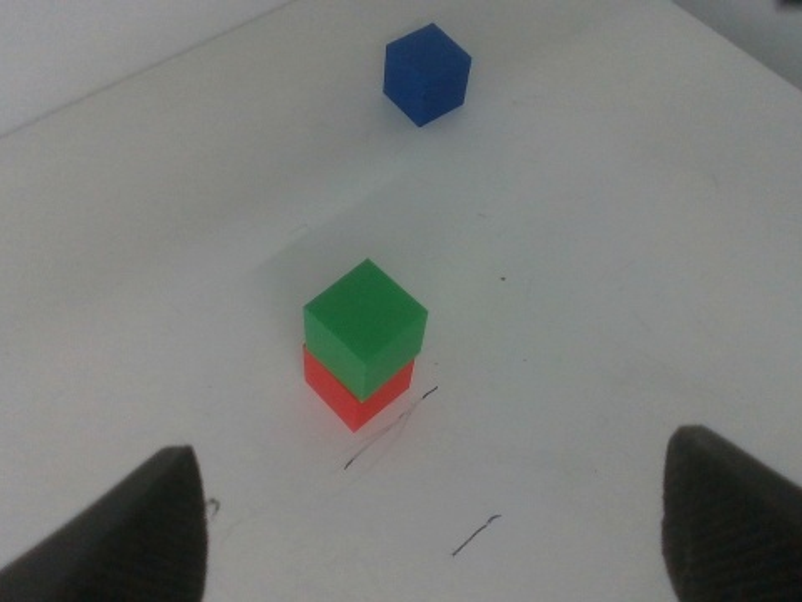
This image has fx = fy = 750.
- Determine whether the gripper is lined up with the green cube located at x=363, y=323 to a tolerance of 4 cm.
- no
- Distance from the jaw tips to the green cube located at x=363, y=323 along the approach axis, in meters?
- Still 0.28 m.
